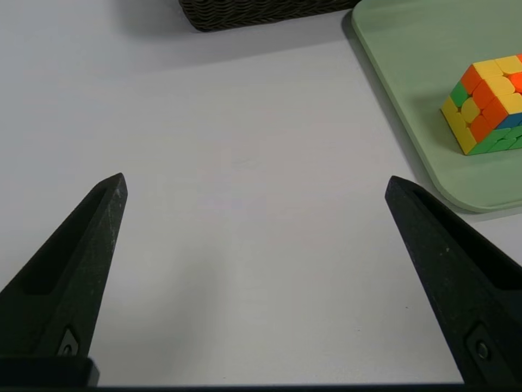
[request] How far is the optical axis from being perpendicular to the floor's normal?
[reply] 63°
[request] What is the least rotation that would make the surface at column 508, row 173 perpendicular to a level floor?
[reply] 90°
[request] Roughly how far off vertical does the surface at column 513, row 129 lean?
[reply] 1°
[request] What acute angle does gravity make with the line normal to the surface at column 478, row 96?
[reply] 90°
